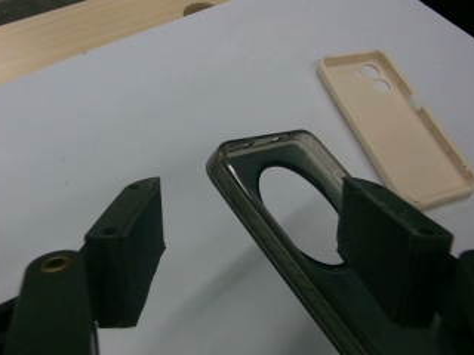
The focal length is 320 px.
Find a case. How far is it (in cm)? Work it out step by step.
Position in the image: (427, 173)
Opposite edges: (338, 56), (447, 200)
Size in pixels = √((447 - 338)² + (200 - 56)²) = 181 px
Physical size ≈ 16.9 cm
Depth = focal length × physical size / size in pixels = 320 × 16.9 / 181 = 29.9 cm
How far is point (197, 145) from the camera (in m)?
0.26
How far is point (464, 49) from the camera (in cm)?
37.5
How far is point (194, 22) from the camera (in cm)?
33.3
